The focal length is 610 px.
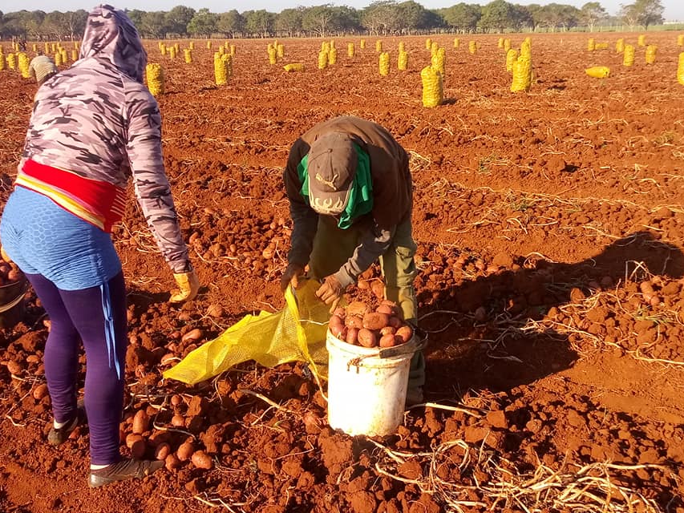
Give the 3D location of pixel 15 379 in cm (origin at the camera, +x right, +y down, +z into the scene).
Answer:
(-175, 66, 337)

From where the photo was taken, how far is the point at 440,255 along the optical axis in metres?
4.75

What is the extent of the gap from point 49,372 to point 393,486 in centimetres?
153

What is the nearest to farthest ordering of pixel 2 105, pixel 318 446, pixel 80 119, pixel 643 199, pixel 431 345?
pixel 80 119, pixel 318 446, pixel 431 345, pixel 643 199, pixel 2 105

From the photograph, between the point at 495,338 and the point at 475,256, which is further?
the point at 475,256

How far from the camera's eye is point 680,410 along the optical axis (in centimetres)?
297

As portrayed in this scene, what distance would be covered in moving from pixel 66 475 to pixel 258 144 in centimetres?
696

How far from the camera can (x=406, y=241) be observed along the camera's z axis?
3.01 metres

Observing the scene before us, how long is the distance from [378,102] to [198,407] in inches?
447

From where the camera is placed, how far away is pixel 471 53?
103ft

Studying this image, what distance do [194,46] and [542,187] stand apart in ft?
146

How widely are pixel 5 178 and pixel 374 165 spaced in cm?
622

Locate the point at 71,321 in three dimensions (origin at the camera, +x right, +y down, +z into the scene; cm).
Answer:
(-110, 27, 255)

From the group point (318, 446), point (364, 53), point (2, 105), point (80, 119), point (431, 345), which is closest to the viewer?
point (80, 119)

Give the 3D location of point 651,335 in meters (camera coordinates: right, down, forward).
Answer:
(1.85, 0.47, 3.53)

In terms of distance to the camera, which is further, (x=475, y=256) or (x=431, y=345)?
(x=475, y=256)

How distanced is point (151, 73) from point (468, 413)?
627 inches

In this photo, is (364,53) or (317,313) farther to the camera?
(364,53)

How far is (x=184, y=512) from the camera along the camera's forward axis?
2.44 meters

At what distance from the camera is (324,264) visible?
3217 mm

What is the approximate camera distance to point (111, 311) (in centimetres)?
230

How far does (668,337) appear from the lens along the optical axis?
3.54 m

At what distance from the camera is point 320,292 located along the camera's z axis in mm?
2765
